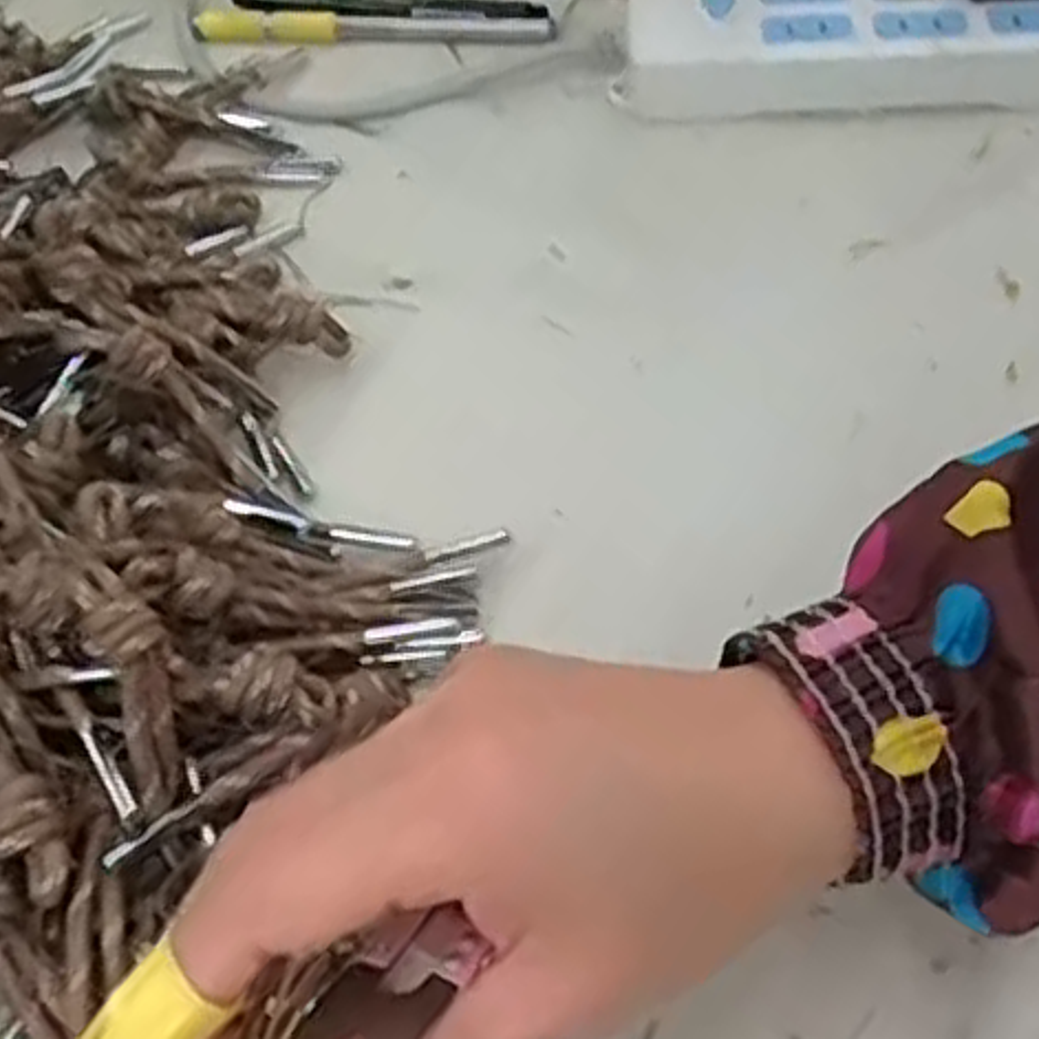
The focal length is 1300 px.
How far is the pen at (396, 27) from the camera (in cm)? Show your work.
Edge pixels: (191, 25), (555, 25)
Physical size across the view ≈ 14.8 cm
Size in pixels = 555 − 191 = 364 px
Depth = focal length × physical size ÷ size in pixels = 1300 × 14.8 ÷ 364 = 52.9 cm
